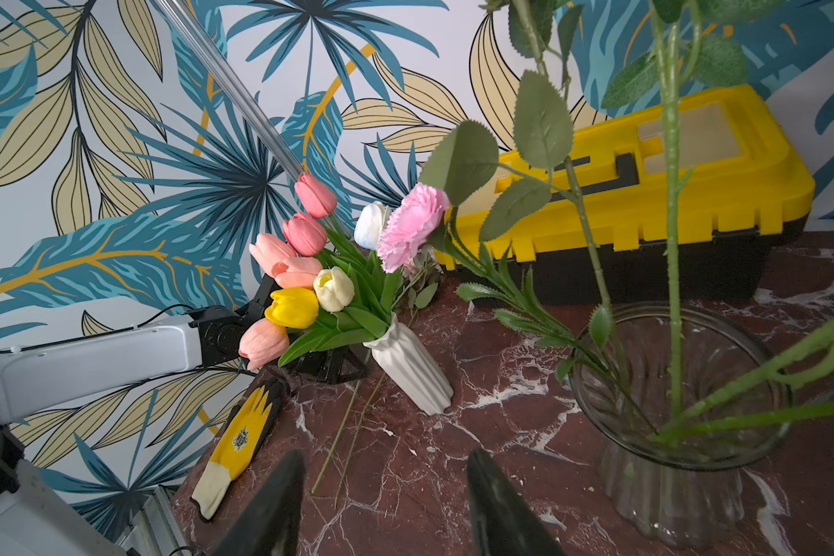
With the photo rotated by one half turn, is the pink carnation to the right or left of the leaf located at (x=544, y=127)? Right
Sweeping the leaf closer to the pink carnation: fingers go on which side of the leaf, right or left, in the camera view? Right
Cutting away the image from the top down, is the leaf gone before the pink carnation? Yes
